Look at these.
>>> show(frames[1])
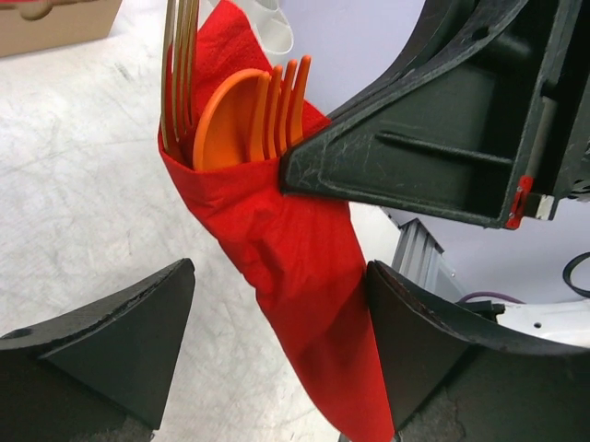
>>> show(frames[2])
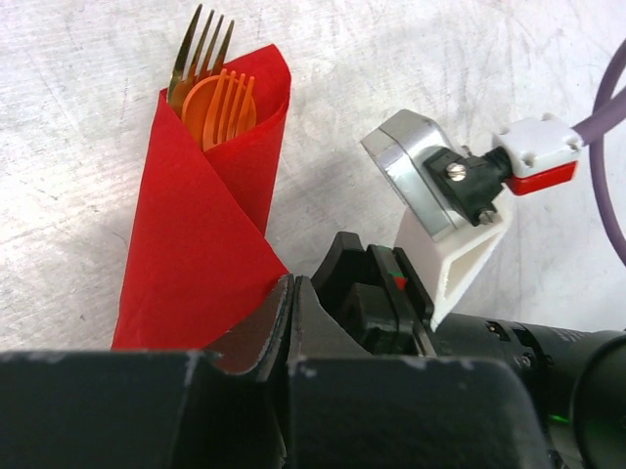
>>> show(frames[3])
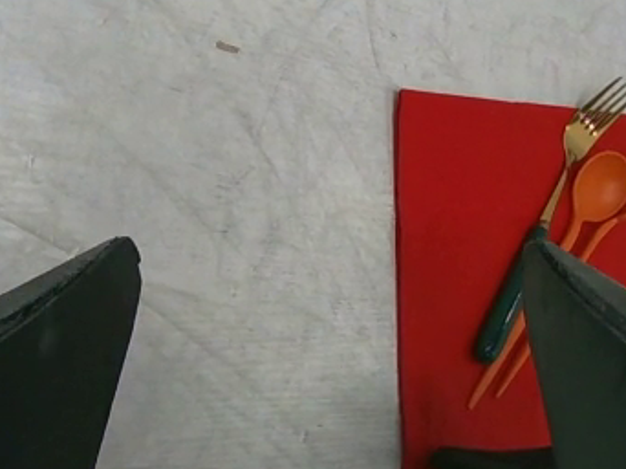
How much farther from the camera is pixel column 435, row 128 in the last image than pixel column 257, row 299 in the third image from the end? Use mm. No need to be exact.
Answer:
233
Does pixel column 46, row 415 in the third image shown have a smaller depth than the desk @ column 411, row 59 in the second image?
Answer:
yes
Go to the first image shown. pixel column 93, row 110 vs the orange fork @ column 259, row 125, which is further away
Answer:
pixel column 93, row 110
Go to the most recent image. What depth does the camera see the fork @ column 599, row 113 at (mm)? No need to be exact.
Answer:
429
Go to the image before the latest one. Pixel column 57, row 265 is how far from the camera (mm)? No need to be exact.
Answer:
179
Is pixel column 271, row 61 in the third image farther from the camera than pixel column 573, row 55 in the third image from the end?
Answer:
yes
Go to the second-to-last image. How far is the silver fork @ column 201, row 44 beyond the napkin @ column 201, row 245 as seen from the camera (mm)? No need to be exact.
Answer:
47
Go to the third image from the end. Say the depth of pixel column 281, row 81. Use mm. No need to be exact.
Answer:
104
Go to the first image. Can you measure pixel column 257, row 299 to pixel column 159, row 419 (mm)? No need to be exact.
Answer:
48
